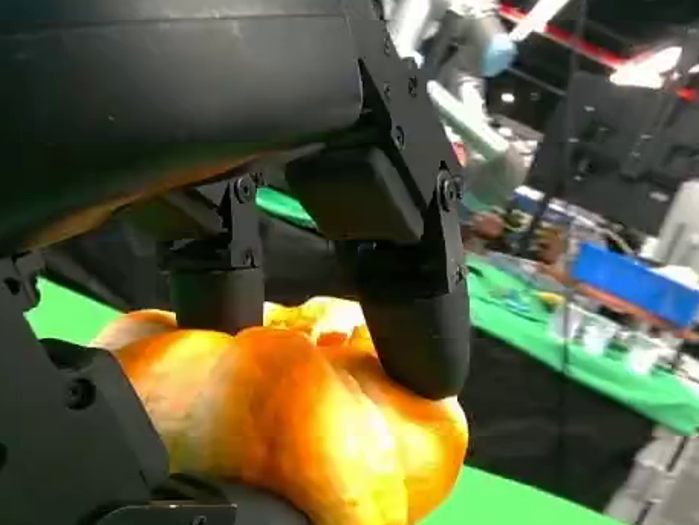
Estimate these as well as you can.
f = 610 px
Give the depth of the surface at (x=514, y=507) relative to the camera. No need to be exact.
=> roughly 52 cm
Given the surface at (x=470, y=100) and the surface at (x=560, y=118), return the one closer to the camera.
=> the surface at (x=470, y=100)
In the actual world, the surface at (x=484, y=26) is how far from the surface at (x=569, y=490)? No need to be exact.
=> roughly 128 cm
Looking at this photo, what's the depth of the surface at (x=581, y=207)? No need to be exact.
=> roughly 249 cm
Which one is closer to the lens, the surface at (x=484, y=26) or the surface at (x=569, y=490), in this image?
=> the surface at (x=569, y=490)
